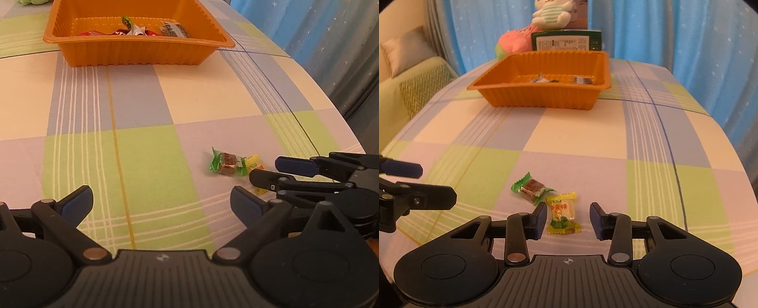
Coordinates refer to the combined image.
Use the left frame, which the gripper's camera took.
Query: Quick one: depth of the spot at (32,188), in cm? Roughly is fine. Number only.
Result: 18
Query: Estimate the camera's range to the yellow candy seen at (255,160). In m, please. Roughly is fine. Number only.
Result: 0.26
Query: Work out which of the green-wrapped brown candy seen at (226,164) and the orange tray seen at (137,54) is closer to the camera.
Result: green-wrapped brown candy
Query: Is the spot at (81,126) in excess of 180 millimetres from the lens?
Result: yes
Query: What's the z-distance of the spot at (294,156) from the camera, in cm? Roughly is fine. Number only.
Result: 30
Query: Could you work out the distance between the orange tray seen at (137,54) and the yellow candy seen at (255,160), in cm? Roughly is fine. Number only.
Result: 21
